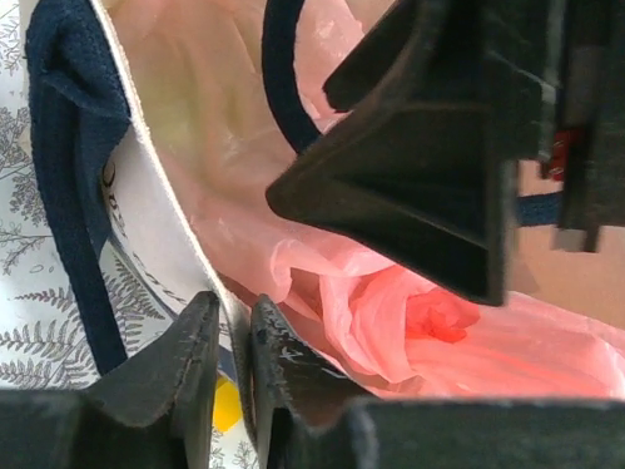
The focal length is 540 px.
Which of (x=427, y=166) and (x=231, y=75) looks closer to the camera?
(x=427, y=166)

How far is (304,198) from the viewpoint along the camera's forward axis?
0.167 metres

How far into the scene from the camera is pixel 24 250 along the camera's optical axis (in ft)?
1.090

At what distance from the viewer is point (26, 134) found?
0.348 m

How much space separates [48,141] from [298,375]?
0.331ft

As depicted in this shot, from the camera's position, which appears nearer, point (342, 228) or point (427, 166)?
point (427, 166)

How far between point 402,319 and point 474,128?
10.3 centimetres

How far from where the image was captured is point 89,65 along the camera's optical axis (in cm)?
12.2

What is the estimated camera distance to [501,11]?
8.9cm

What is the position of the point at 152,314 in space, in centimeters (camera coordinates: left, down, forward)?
(11.0, 5.5, 35.9)

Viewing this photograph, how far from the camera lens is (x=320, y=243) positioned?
20.0cm

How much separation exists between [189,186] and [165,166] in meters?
0.014

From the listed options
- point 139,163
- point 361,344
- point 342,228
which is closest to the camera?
point 139,163

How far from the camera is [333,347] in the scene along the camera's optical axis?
0.669 ft

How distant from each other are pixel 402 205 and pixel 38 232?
0.927 feet

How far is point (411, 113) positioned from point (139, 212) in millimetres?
76

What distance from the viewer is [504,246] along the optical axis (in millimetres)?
131

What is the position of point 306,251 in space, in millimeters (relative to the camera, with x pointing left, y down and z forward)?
(3, 6, 199)

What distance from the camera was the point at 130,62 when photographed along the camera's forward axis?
0.221 metres

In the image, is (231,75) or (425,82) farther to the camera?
(231,75)

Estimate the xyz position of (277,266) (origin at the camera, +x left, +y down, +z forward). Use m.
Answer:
(0.013, 0.012, 0.198)

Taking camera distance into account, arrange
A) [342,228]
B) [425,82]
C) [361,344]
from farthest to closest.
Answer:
[361,344], [342,228], [425,82]

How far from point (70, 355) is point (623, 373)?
11.64 inches
